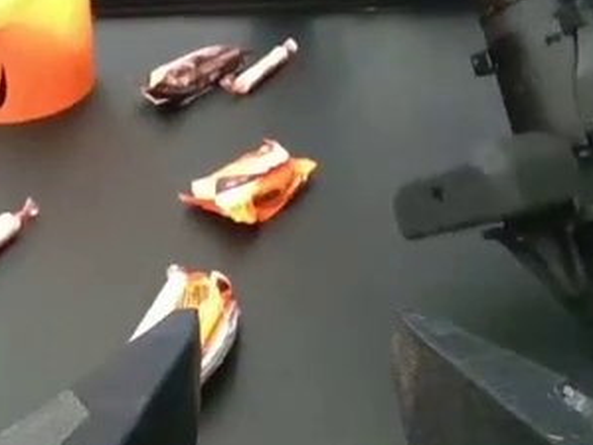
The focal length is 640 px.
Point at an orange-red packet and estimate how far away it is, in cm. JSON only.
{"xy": [252, 188], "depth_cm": 35.9}
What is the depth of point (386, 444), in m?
0.255
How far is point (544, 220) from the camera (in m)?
0.256
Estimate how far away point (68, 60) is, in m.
0.469
